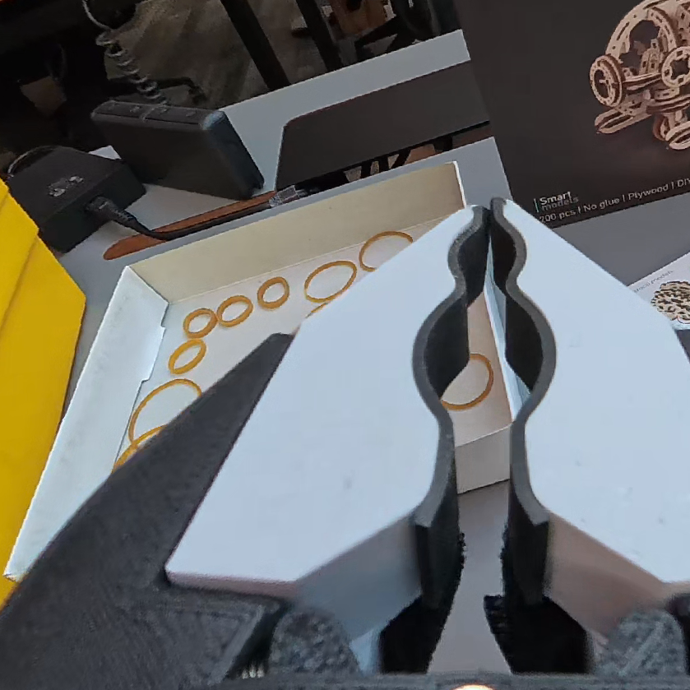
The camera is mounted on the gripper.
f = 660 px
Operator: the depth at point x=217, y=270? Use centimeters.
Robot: 38.6 centimeters
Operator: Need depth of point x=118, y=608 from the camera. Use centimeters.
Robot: 7.2 centimeters
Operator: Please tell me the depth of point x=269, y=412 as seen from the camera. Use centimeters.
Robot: 8.9 centimeters
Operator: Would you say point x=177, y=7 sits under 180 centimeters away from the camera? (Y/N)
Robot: N
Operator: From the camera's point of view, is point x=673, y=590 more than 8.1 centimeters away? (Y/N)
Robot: N
